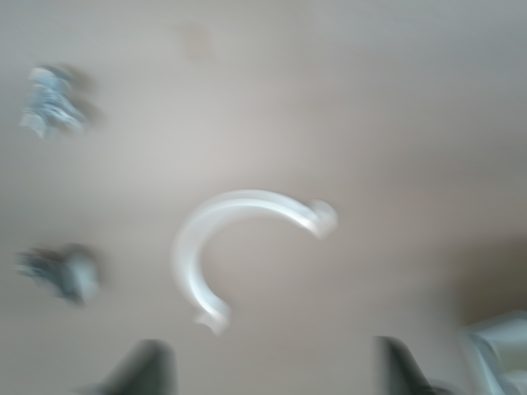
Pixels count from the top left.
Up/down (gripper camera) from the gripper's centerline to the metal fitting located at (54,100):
up
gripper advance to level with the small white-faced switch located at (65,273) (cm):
19.7
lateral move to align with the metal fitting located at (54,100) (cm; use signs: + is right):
-19.7
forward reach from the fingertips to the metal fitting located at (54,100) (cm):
14.9
